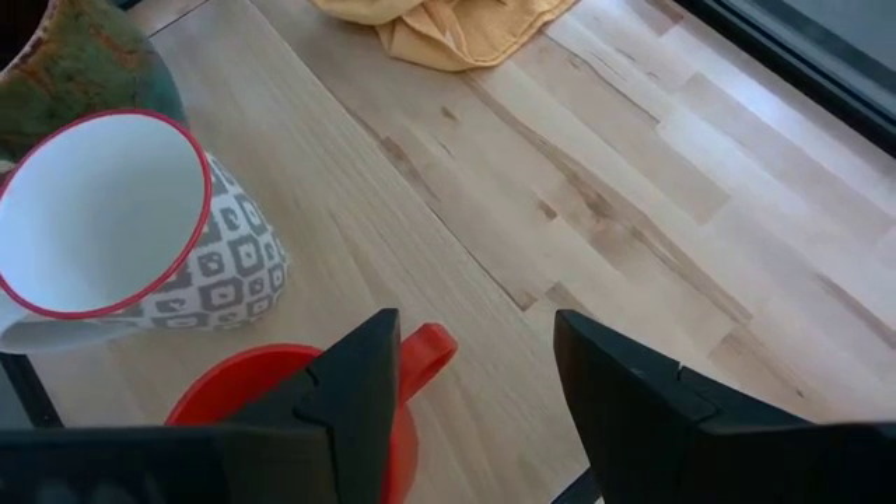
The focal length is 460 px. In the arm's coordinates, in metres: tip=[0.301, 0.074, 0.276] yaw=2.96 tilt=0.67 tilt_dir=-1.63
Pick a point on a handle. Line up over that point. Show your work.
Handle: at (430, 345)
Spot straight below the gripper: (492, 365)
Offset right in the image ≈ -0.023 m
Offset up in the image ≈ 0.003 m
Image right, in the arm's axes = (cos(yaw), sin(yaw)) = (cos(2.96), sin(2.96)) = (-0.984, 0.181)
Image up, in the arm's axes = (-sin(yaw), cos(yaw)) = (-0.181, -0.984)
Move = offset right × image right + offset up × image up = -0.023 × (-0.984, 0.181) + 0.003 × (-0.181, -0.984) = (0.022, -0.007) m
Goal = tip + move = (0.301, 0.074) + (0.022, -0.007) = (0.323, 0.067) m
Length of the move = √(0.022² + (-0.007)²) = 0.023 m
Lined up before moving (within 0.02 m)? 0.023 ≥ 0.02, so no
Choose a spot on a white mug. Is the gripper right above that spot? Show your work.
White mug: at (142, 247)
Spot straight below the gripper: (492, 365)
Offset right in the image ≈ -0.134 m
Offset up in the image ≈ 0.038 m
Image right, in the arm's axes = (cos(yaw), sin(yaw)) = (cos(2.96), sin(2.96)) = (-0.984, 0.181)
Image up, in the arm's axes = (-sin(yaw), cos(yaw)) = (-0.181, -0.984)
Move = offset right × image right + offset up × image up = -0.134 × (-0.984, 0.181) + 0.038 × (-0.181, -0.984) = (0.125, -0.062) m
Goal = tip + move = (0.301, 0.074) + (0.125, -0.062) = (0.426, 0.012) m
Length of the move = √(0.125² + (-0.062)²) = 0.140 m
Lined up (within 0.02 m)? 0.140 ≥ 0.02, so no
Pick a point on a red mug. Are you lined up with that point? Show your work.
Red mug: at (247, 373)
Spot straight below the gripper: (492, 365)
Offset right in the image ≈ -0.090 m
Offset up in the image ≈ -0.008 m
Image right, in the arm's axes = (cos(yaw), sin(yaw)) = (cos(2.96), sin(2.96)) = (-0.984, 0.181)
Image up, in the arm's axes = (-sin(yaw), cos(yaw)) = (-0.181, -0.984)
Move = offset right × image right + offset up × image up = -0.090 × (-0.984, 0.181) + (-0.008) × (-0.181, -0.984) = (0.090, -0.008) m
Goal = tip + move = (0.301, 0.074) + (0.090, -0.008) = (0.391, 0.066) m
Length of the move = √(0.090² + (-0.008)²) = 0.090 m
Lined up (within 0.02 m)? 0.090 ≥ 0.02, so no
